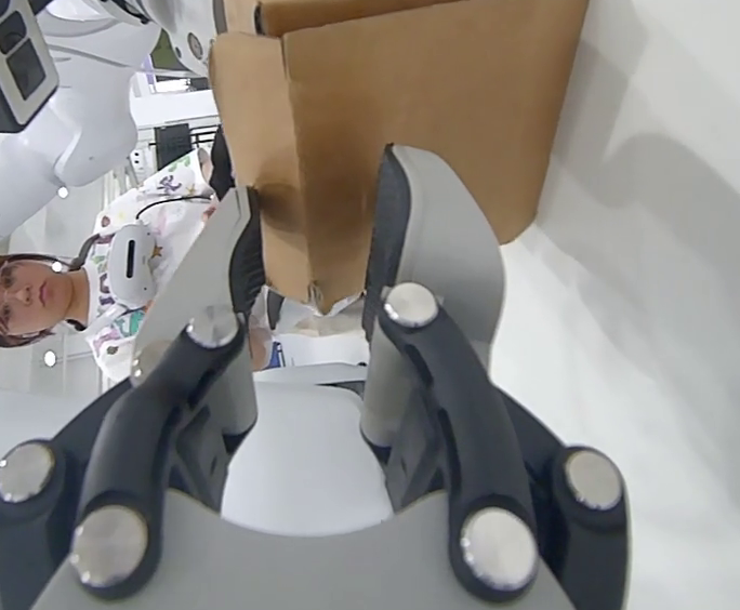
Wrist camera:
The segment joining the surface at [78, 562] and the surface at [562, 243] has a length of 14 cm.
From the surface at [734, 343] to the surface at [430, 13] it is 9 cm.
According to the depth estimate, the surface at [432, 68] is 11 cm from the camera.
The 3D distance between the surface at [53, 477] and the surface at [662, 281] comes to 13 cm.
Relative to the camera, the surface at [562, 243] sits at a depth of 16 cm.
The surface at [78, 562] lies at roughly 6 cm from the camera.
